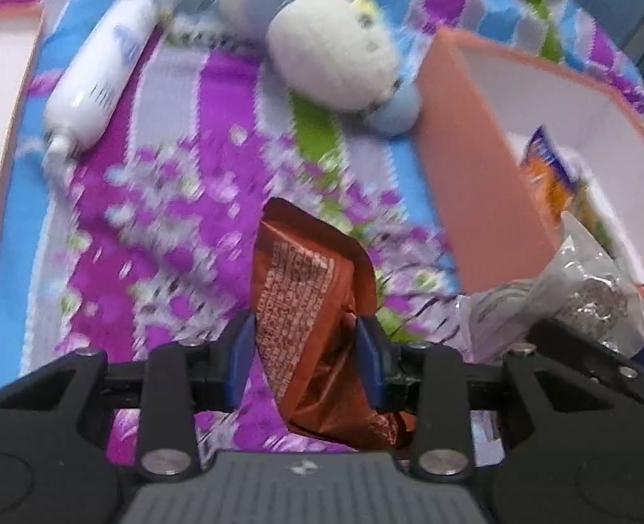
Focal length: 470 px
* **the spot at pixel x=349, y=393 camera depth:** 14.8 centimeters.
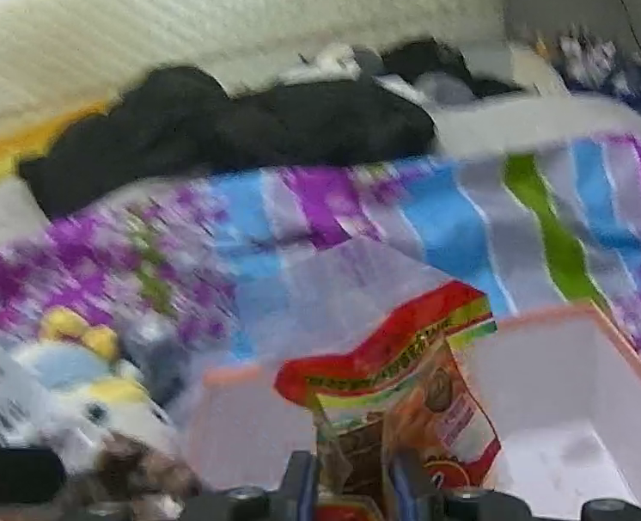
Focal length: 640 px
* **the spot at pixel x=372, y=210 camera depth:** 74.7 centimeters.
